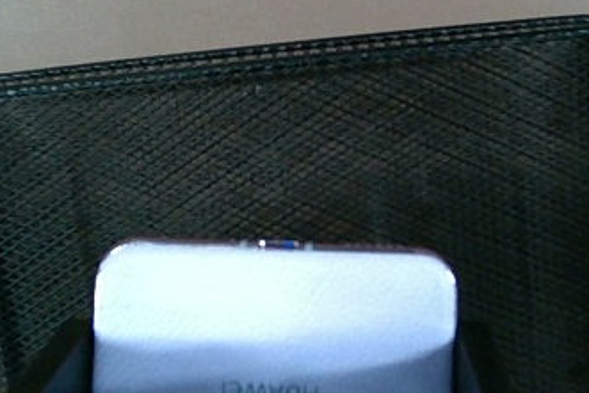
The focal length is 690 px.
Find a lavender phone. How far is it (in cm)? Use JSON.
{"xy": [269, 352], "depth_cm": 13.7}
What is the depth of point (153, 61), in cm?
25.7
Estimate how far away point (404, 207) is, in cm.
26.5
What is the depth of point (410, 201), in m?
0.265
